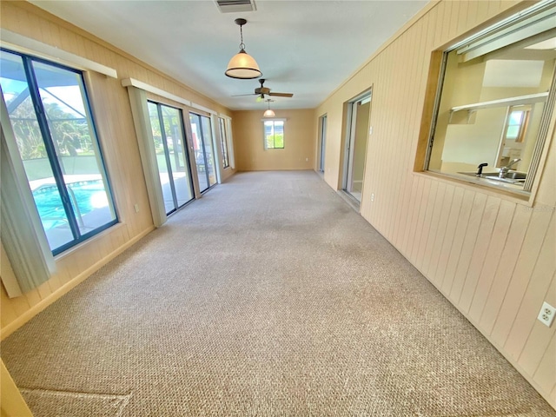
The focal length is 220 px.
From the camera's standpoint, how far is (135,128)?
9.80ft

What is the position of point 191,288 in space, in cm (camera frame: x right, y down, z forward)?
(-79, 74, 198)

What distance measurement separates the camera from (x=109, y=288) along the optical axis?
2.01 metres

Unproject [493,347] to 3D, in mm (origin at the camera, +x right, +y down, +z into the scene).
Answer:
(1380, 895, 1382)

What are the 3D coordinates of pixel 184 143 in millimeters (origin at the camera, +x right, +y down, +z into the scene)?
(-1977, -1370, 4559)

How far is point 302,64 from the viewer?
3.46 metres

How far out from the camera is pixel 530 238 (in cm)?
118

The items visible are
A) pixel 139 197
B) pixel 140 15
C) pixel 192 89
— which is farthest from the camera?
pixel 192 89

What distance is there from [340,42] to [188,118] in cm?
333

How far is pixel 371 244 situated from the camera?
8.91 ft

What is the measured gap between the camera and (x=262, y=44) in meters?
2.68

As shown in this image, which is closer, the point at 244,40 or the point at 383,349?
the point at 383,349

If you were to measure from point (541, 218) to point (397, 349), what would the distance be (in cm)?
108

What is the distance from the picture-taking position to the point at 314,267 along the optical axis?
2.26m

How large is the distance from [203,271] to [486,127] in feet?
9.93

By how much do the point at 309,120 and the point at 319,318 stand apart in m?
8.31

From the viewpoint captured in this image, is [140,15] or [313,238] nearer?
[140,15]

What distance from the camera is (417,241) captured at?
220 centimetres

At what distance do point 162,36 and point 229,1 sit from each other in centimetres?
109

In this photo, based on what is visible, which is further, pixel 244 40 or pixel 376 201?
pixel 376 201

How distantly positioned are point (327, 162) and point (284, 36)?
13.4 ft

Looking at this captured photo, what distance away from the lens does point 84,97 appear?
2.32 meters

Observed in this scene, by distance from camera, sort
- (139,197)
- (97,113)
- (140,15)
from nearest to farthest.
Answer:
(140,15) → (97,113) → (139,197)
